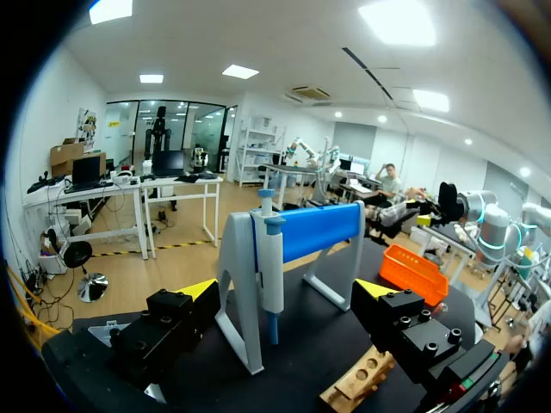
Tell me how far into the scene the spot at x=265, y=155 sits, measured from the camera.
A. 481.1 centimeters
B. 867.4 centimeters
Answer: A. 481.1 centimeters
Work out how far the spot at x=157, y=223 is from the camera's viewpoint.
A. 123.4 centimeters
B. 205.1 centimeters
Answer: B. 205.1 centimeters
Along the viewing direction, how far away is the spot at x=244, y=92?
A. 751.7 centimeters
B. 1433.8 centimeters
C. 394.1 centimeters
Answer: C. 394.1 centimeters
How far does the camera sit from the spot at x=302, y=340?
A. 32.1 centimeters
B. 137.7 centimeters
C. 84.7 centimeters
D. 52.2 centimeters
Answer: A. 32.1 centimeters
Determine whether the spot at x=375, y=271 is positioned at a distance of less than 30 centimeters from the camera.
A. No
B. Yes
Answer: A. No
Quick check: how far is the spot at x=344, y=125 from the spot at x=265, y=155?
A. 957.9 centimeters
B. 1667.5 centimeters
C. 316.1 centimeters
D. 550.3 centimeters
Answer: C. 316.1 centimeters
